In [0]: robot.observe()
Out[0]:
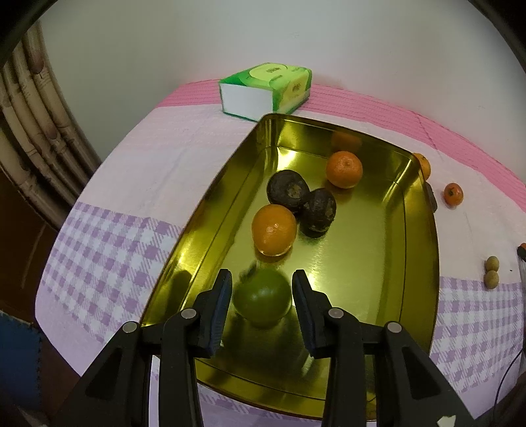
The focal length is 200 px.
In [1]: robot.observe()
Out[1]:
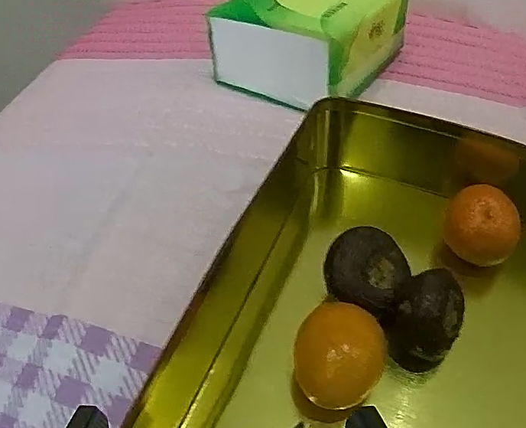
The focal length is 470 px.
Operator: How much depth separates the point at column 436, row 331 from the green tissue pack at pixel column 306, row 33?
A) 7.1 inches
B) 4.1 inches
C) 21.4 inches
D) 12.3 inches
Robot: B) 4.1 inches
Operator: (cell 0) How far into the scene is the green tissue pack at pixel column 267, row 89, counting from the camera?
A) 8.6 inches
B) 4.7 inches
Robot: A) 8.6 inches
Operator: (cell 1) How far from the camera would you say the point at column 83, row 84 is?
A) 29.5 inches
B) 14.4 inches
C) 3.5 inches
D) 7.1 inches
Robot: B) 14.4 inches
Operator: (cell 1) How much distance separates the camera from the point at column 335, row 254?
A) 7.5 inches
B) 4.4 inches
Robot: A) 7.5 inches
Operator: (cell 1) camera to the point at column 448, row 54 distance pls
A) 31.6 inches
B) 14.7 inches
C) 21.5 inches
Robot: B) 14.7 inches
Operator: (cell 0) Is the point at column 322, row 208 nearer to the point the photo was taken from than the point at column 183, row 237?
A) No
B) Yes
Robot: A) No
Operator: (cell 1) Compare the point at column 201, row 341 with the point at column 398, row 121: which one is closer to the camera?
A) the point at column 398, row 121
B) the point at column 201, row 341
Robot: B) the point at column 201, row 341
